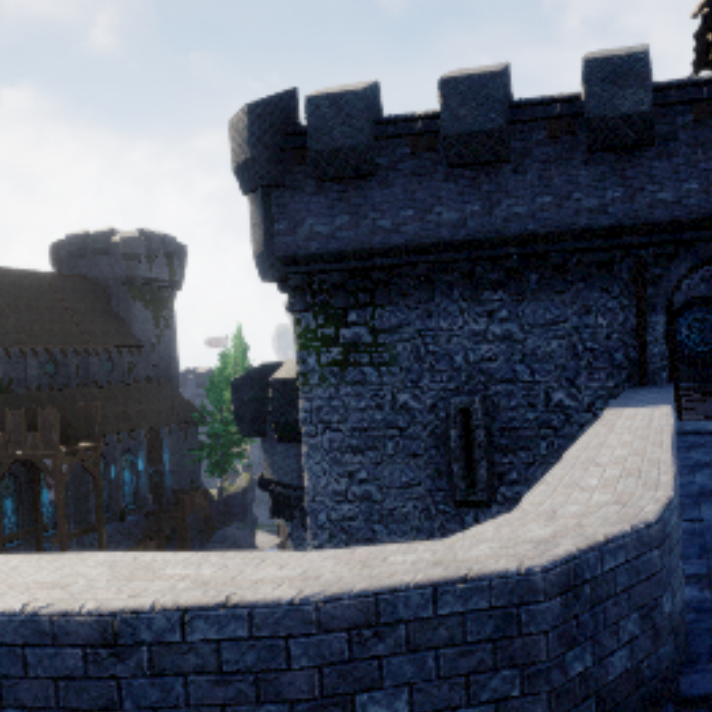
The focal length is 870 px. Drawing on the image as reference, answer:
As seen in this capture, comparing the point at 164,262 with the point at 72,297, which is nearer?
the point at 72,297

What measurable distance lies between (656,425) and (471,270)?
9.83 metres

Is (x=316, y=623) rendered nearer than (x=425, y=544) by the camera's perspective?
Yes

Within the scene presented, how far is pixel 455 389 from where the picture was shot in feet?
63.1

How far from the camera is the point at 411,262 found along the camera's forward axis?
19.1 m

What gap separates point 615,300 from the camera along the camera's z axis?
58.8 feet

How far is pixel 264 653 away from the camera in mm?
3572

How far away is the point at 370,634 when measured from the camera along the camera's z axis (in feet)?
11.8

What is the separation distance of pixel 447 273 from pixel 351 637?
16.1 metres

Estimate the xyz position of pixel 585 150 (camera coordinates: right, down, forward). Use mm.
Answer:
(4834, -4261, 17651)

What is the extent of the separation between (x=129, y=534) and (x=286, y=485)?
38501 millimetres

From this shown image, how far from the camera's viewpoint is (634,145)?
671 inches

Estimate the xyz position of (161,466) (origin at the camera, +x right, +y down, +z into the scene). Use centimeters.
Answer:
(-1375, 813, 6631)

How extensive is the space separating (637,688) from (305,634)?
71.9 inches

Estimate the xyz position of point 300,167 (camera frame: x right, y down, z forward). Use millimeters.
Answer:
(-1120, -4212, 19911)

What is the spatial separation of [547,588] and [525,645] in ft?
0.85

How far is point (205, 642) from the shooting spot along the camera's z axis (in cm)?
362

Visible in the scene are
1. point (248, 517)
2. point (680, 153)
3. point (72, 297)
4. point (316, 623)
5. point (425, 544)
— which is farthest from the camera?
point (248, 517)

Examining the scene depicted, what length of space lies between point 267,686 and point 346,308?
16677 millimetres

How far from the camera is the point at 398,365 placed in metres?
19.7

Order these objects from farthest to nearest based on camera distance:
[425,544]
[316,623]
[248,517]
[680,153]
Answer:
[248,517]
[680,153]
[425,544]
[316,623]

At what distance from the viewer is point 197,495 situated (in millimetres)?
64645

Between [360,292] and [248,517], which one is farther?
[248,517]
